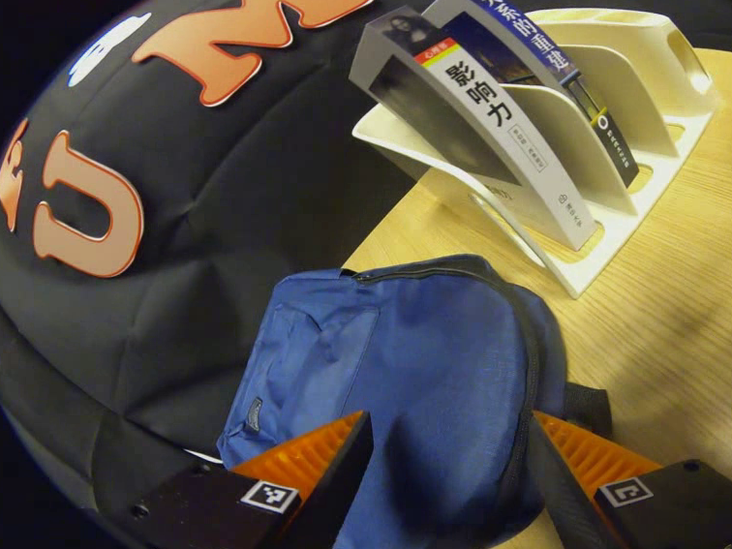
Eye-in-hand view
Query: How far is the point at (666, 202) from where the picture was taken? (in cm) Roughly is fine. Say it as you would aloud.
Result: seventeen centimetres
Query: the depth at the point at (229, 205)? (in cm) Roughly is fine. Say it as you would aloud.
Result: fifty-four centimetres
Query: How far away does the point at (593, 381) sit from the point where this was shot? (in cm) Roughly is fine. Say it as you would aloud.
Result: seventeen centimetres
Query: Need depth of the point at (225, 198) from the camera. (in cm) Roughly is fine. Say it as you would aloud.
Result: fifty-two centimetres
Query: Estimate the camera's range to the point at (198, 226). (in cm) Roughly is fine. Say it as you would aloud.
Result: fifty-four centimetres
Query: Need depth of the point at (236, 296) from the camera. (in cm) Roughly is fine. Say it as you would aloud.
Result: sixty-six centimetres
Query: Depth estimate for the point at (188, 255), please. (in cm) Roughly is fine. Say it as you would aloud.
Result: fifty-seven centimetres
